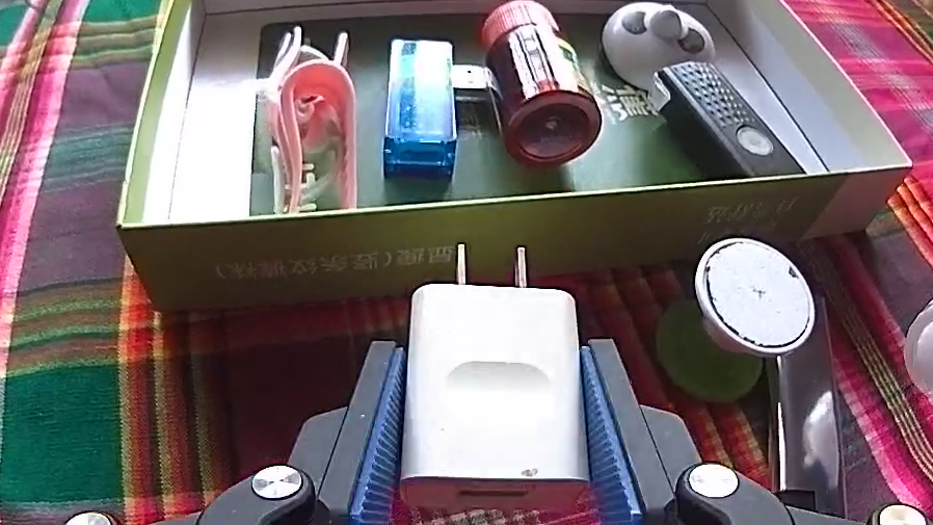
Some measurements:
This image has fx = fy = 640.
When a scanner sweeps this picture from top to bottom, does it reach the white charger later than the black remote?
Yes.
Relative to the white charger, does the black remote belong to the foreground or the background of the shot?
The background.
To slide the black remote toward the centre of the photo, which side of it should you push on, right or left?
Right.
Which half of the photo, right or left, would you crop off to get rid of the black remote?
Right.
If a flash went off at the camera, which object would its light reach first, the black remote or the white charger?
The white charger.
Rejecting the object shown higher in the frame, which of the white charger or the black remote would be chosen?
The white charger.
